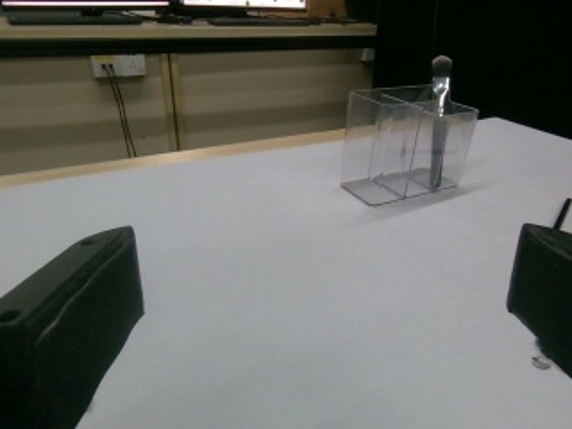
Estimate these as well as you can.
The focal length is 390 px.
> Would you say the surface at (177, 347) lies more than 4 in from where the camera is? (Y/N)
Y.
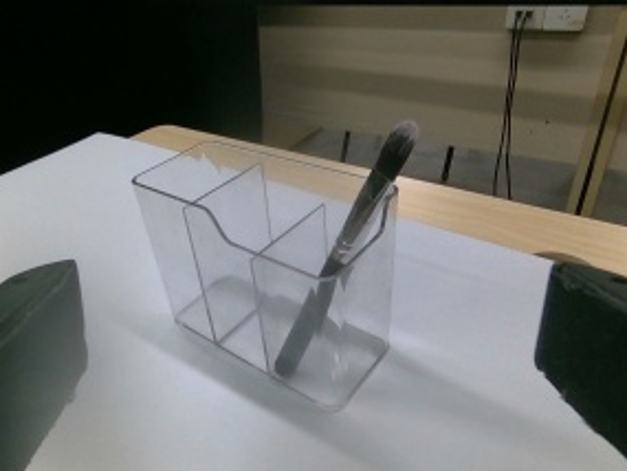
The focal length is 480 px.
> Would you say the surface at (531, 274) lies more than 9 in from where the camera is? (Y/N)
Y.
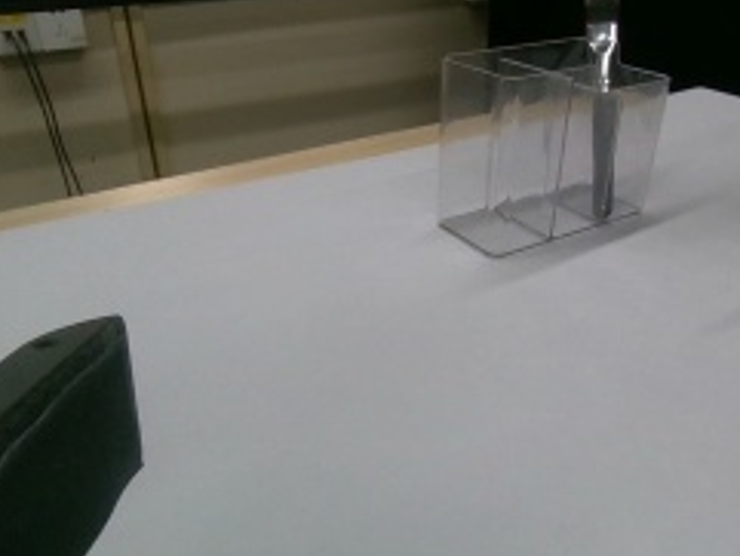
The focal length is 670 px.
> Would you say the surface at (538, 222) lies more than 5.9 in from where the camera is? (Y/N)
Y.
